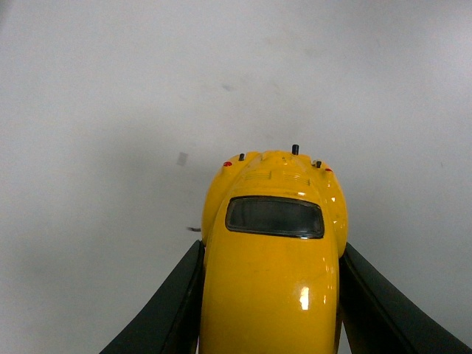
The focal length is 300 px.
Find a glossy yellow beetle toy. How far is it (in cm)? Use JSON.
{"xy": [274, 220], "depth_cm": 7.6}
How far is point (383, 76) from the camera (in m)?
0.191
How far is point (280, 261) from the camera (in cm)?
7.1
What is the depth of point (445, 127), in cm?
17.9
